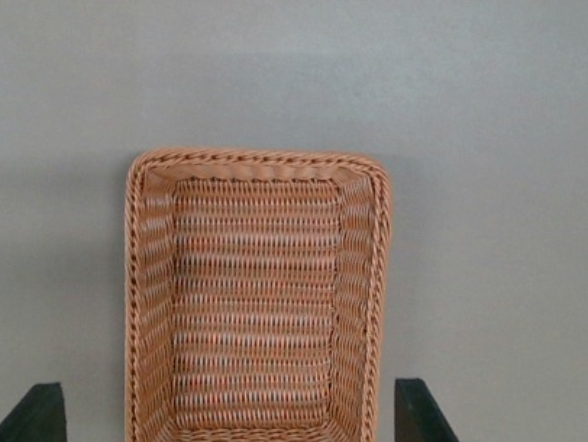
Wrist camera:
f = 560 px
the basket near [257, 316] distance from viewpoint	59 centimeters
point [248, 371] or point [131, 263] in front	point [131, 263]
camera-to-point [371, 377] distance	56 centimeters
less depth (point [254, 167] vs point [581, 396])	point [254, 167]
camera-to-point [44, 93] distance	54 centimeters
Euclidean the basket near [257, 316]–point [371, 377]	13 centimeters
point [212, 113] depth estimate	55 centimeters
